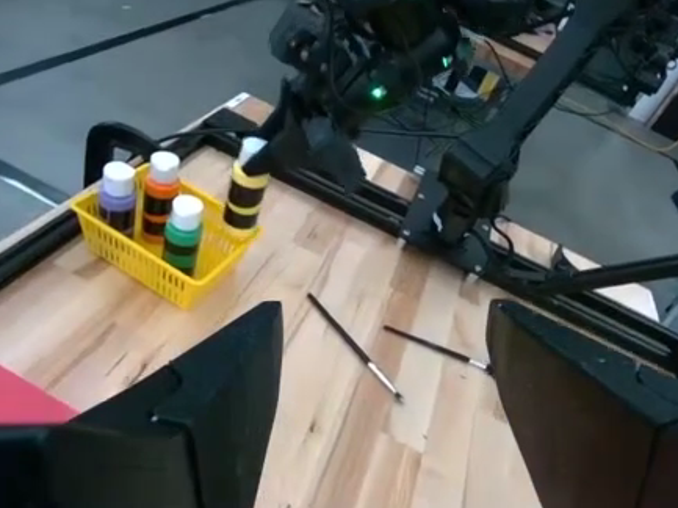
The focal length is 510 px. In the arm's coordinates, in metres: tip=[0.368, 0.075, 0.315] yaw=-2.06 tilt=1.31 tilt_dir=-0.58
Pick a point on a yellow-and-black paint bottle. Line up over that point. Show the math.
Yellow-and-black paint bottle: at (248, 193)
Going straight down, the gripper lands: below the picture
Error right in the picture ≈ -0.048 m
Error up in the picture ≈ 0.319 m
Picture right, in the arm's axes = (cos(yaw), sin(yaw)) = (cos(-2.06), sin(-2.06)) = (-0.470, -0.883)
Picture up, in the arm's axes = (-sin(yaw), cos(yaw)) = (0.883, -0.470)
Move = error right * picture right + error up * picture up = -0.048 * (-0.470, -0.883) + 0.319 * (0.883, -0.470) = (0.304, -0.108) m
Target = tip + move = (0.368, 0.075) + (0.304, -0.108) = (0.672, -0.033) m
Length of the move = sqrt(0.304^2 + (-0.108)^2) = 0.323 m
Lined up before moving (within 0.02 m)? 0.323 >= 0.02, so no
